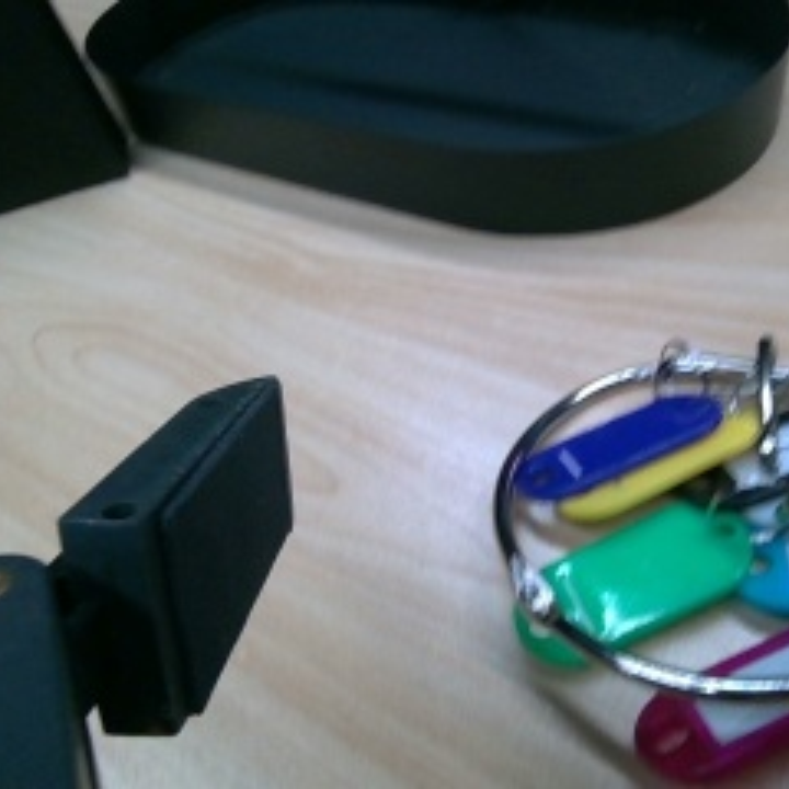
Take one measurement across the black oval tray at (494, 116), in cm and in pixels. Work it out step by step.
True size ≈ 23.9 cm
Edges: (129, 116), (777, 116)
Size in the image = 777 - 129 = 648 px
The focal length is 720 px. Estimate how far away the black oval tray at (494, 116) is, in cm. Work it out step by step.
Depth = focal length * true size / size in the image = 720 * 23.9 / 648 = 26.6 cm
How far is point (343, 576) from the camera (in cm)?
15.1
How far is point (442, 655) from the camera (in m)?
0.14
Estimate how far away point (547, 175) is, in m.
0.20
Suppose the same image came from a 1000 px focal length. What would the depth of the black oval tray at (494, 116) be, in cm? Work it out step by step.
Depth = focal length * true size / size in the image = 1000 * 23.9 / 648 = 36.9 cm
